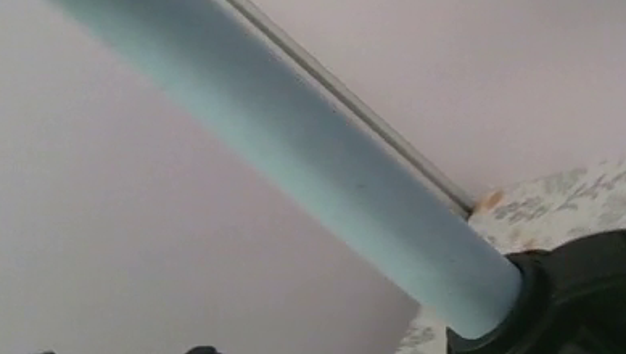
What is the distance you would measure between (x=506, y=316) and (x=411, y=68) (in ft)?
2.087

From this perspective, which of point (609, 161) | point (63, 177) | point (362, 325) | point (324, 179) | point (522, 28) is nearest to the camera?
point (324, 179)

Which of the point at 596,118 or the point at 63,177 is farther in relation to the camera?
the point at 63,177

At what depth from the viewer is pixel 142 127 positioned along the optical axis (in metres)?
0.774

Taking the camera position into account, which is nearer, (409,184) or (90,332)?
(409,184)

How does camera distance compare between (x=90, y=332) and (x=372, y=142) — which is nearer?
(x=372, y=142)

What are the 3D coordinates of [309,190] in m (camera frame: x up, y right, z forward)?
(-0.002, 0.000, 0.129)

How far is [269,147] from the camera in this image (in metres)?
0.126

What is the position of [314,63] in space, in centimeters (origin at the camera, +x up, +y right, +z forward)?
(13.7, 0.5, 84.2)

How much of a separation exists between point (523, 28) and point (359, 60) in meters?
0.235

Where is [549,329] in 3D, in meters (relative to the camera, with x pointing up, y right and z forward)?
(-0.029, 0.045, 0.128)

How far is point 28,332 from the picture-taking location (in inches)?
27.53

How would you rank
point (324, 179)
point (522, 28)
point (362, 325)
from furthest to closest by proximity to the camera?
1. point (362, 325)
2. point (522, 28)
3. point (324, 179)

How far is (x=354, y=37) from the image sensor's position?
2.502 ft

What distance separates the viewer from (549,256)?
142 mm

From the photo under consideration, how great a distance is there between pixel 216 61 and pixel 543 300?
0.077 metres

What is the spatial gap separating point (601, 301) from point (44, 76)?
70.5 cm

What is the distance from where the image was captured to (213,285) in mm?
774

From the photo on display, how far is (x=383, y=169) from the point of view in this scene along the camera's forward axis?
130mm

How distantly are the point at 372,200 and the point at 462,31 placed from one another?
56.0 cm

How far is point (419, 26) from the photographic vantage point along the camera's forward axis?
685mm

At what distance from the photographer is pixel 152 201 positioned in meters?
0.764

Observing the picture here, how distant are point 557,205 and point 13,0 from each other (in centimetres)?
59.3
